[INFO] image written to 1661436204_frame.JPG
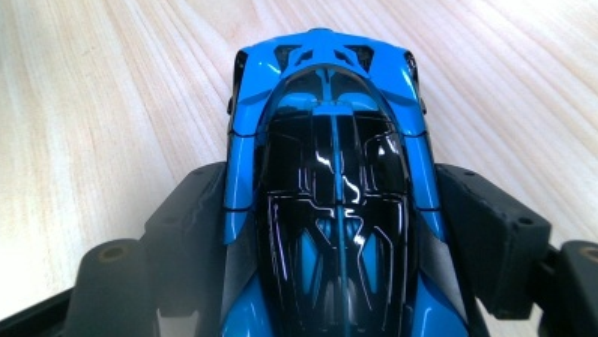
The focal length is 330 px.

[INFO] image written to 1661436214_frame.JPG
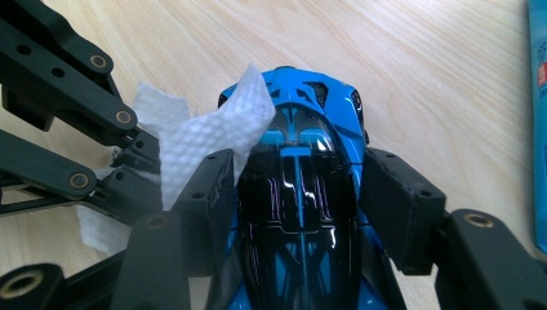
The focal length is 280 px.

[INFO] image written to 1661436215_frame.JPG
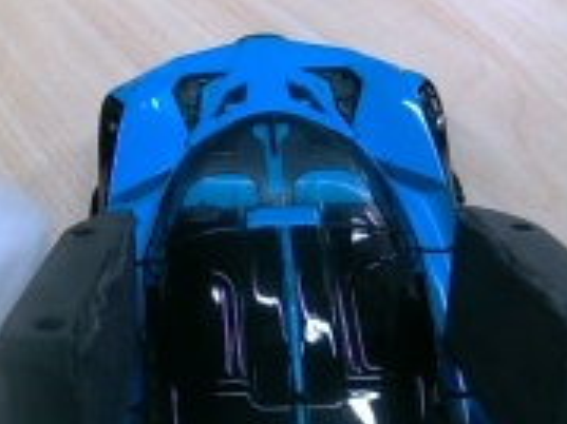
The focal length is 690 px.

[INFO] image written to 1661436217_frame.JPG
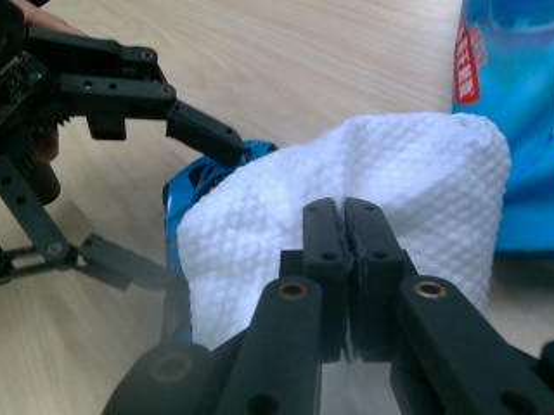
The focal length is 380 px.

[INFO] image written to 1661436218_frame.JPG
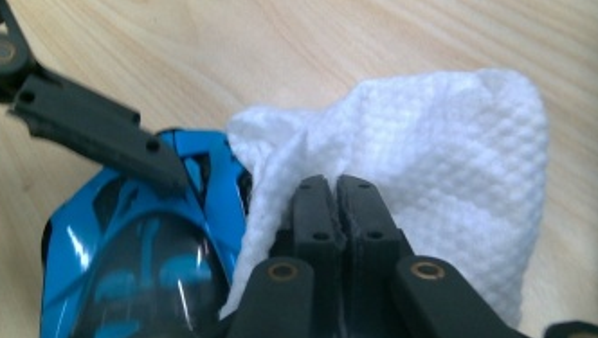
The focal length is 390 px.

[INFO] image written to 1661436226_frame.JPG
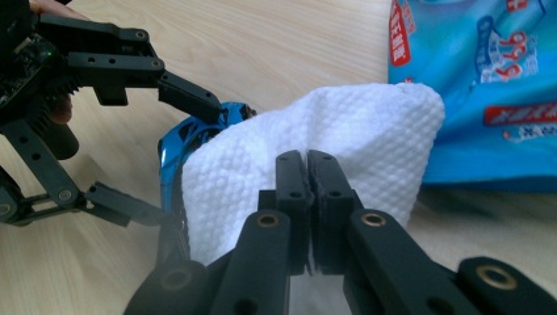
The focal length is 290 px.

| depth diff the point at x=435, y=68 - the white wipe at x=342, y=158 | 4.1 centimeters |
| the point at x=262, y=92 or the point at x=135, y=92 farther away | the point at x=135, y=92 |
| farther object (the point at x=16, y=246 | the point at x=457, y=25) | the point at x=16, y=246 |
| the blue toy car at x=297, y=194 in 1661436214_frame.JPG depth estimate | 9.6 centimeters |
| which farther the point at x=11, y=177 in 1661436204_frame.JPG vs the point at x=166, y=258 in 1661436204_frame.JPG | the point at x=11, y=177 in 1661436204_frame.JPG |
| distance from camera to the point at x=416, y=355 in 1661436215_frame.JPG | 8.7 centimeters |
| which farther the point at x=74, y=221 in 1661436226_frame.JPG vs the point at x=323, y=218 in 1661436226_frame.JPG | the point at x=74, y=221 in 1661436226_frame.JPG |
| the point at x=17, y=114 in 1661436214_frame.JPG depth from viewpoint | 11.8 centimeters |
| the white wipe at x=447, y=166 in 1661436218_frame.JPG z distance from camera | 8.4 centimeters |
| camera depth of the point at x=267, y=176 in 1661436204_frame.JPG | 8.1 centimeters |
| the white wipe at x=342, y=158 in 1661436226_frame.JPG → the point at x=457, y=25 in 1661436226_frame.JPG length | 9.2 centimeters |
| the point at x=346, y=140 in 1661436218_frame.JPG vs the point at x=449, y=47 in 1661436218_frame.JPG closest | the point at x=346, y=140 in 1661436218_frame.JPG |
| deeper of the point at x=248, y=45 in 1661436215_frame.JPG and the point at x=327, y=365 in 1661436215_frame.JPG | the point at x=248, y=45 in 1661436215_frame.JPG |
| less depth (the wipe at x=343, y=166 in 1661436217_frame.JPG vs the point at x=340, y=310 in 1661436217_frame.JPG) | the point at x=340, y=310 in 1661436217_frame.JPG |
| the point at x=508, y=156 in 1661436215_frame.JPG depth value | 15.7 centimeters |
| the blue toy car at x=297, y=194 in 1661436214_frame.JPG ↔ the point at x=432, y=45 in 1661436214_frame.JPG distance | 14.7 centimeters |
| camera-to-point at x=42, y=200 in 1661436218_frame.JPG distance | 14.8 centimeters |
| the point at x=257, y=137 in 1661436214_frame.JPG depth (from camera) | 8.9 centimeters |
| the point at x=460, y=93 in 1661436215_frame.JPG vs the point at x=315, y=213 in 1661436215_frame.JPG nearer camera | the point at x=315, y=213 in 1661436215_frame.JPG |
